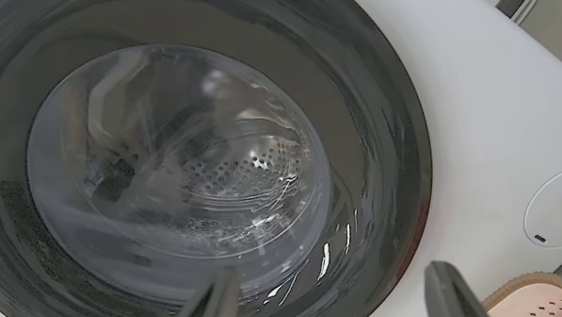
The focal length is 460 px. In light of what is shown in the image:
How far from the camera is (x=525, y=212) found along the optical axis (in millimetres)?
536

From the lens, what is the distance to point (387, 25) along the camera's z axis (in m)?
0.445

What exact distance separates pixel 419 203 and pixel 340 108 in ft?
0.448

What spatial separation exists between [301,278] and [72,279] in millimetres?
265

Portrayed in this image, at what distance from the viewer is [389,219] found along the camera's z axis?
1.613 ft

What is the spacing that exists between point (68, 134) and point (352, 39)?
295 mm

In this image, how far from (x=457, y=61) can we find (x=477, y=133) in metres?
0.082

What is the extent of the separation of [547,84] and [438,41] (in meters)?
0.134

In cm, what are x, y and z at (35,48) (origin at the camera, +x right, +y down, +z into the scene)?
(-20.7, -9.0, 43.4)

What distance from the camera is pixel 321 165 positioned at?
1.645 ft

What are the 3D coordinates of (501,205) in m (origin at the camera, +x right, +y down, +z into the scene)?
(0.261, 0.053, 0.529)

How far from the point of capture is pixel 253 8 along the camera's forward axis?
41.6cm

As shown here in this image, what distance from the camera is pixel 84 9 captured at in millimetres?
415

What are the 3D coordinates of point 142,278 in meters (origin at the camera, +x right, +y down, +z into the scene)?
(-0.170, 0.148, 0.574)

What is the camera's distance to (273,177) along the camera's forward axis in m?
0.535

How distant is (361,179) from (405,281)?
16.5 centimetres

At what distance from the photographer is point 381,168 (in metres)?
0.475

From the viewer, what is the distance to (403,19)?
445 mm
